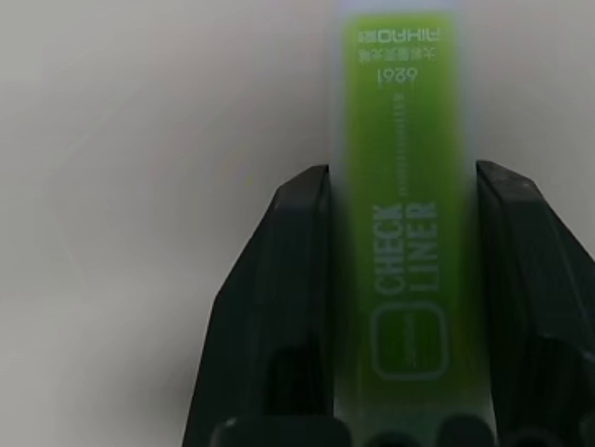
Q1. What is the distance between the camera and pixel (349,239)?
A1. ~10 centimeters

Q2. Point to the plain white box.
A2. no plain white box visible

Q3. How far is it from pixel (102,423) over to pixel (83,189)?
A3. ~4 centimeters

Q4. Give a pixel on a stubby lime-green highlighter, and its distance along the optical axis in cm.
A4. (396,209), 10 centimeters

